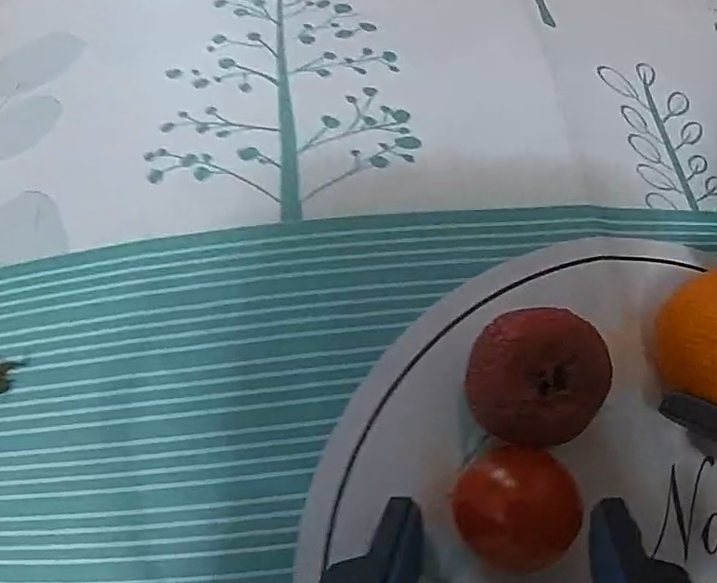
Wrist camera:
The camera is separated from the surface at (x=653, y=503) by 0.124 metres.
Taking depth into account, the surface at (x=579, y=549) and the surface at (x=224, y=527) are 0.086 metres apart.
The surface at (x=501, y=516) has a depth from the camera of 0.106 metres.
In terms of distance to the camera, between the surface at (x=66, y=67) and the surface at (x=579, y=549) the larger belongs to the surface at (x=66, y=67).
